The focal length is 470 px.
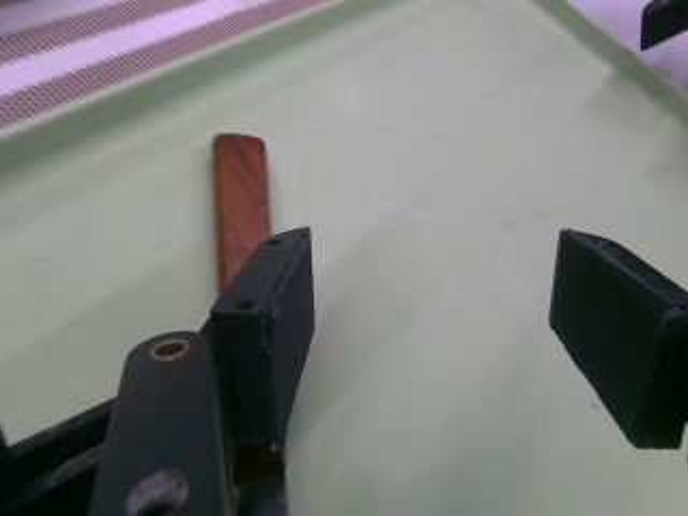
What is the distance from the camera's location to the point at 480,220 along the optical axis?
0.574 ft

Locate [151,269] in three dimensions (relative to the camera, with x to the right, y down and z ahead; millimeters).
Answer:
(-52, 3, 131)

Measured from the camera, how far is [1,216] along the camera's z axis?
127mm

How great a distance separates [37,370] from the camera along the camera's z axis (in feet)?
0.367

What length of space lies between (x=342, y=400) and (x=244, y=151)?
0.081m

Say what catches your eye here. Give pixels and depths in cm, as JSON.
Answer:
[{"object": "wooden-handled utensil", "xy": [239, 203], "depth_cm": 13.9}]

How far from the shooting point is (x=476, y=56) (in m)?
0.230

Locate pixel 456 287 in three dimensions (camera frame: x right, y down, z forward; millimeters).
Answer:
(39, 10, 156)

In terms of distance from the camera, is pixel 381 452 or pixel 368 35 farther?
pixel 368 35

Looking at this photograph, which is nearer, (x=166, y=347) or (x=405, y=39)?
(x=166, y=347)

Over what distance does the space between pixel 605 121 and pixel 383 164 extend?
14.5 cm

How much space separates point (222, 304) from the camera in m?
0.073

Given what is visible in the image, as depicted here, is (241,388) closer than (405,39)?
Yes

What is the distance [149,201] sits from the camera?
14.1cm

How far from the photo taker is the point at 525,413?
14.0 centimetres

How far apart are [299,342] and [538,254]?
0.394 feet

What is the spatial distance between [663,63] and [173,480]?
1.245 feet

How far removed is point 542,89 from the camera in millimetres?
234
